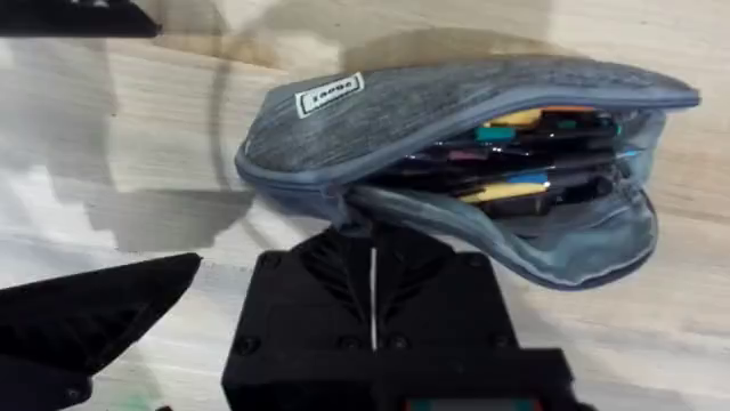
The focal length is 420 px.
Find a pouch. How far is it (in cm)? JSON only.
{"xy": [340, 125], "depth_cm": 19.3}
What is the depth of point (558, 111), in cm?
23.8
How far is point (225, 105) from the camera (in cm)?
25.7
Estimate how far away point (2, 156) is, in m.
0.262
